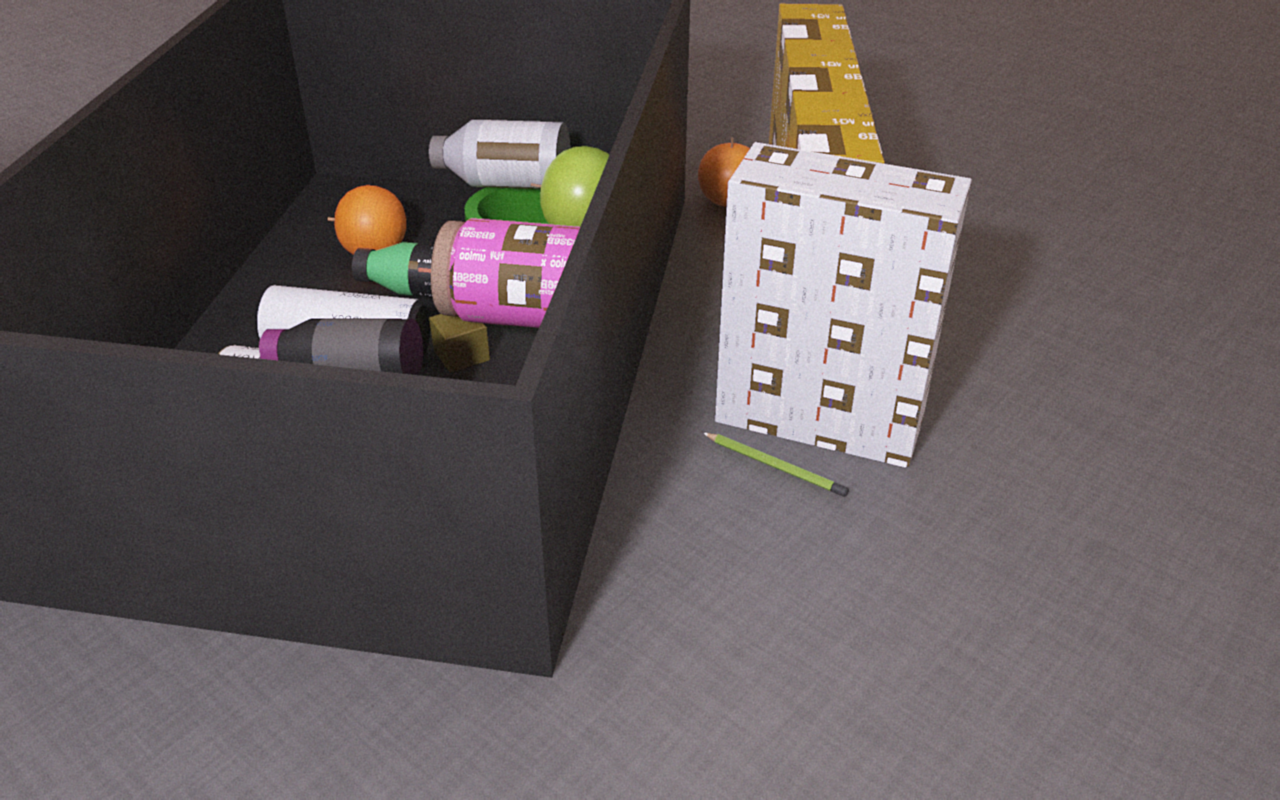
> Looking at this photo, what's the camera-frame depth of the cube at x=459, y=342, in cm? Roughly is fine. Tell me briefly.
93 centimeters from the camera.
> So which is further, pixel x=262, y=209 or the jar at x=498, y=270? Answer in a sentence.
Pixel x=262, y=209 is deeper.
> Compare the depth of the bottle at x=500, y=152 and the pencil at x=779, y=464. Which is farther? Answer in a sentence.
The bottle is the more distant one.
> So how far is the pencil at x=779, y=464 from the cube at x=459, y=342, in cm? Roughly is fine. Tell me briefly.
Best guess: 28 centimeters.
